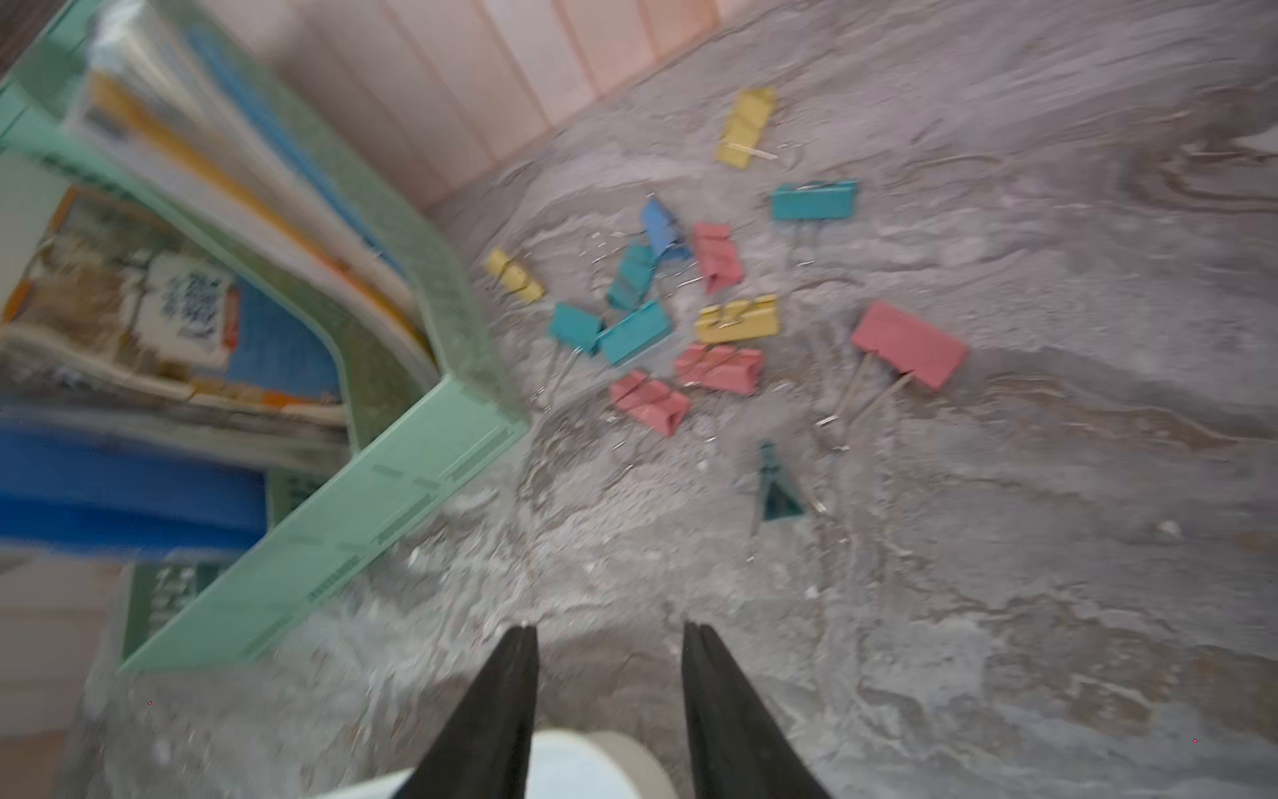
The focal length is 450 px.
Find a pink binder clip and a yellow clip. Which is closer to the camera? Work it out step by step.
Pink binder clip: pixel (712, 245), depth ~ 32.4 cm
Yellow clip: pixel (739, 320), depth ~ 29.3 cm
Comparison: 29.3 < 32.4
Closer: yellow clip
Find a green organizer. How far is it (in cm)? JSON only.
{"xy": [423, 442], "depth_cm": 30.5}
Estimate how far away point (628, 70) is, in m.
0.480
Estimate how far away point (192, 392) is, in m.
0.261
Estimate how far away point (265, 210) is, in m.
0.224
